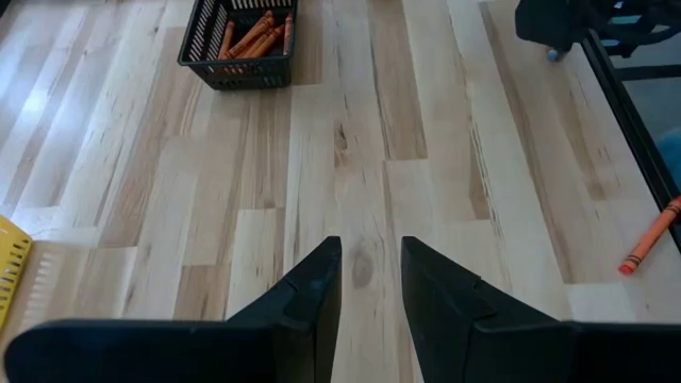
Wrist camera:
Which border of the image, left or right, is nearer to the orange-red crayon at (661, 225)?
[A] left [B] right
[B] right
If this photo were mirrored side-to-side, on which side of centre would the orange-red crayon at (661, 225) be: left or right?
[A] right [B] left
[B] left
